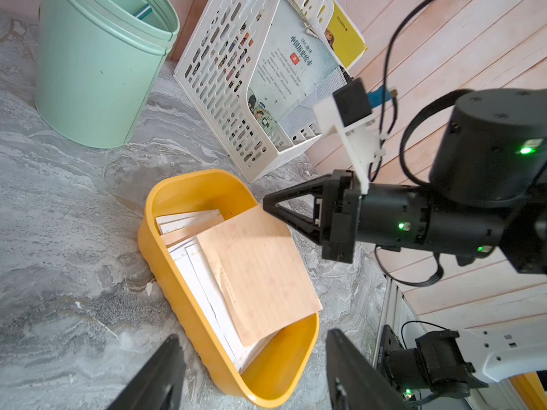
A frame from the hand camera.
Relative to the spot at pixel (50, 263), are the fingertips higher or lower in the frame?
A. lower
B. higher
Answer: A. lower
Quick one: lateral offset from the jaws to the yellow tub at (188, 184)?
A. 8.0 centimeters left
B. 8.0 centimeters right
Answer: A. 8.0 centimeters left
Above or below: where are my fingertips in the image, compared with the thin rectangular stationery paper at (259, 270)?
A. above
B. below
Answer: B. below
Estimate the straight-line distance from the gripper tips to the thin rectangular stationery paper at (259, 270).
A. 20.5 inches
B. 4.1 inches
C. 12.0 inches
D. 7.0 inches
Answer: D. 7.0 inches
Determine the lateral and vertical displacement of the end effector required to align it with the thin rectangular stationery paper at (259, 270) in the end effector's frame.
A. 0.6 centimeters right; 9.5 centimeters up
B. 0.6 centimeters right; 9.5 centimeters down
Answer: B. 0.6 centimeters right; 9.5 centimeters down
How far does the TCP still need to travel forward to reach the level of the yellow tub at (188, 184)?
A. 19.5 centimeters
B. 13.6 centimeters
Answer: A. 19.5 centimeters
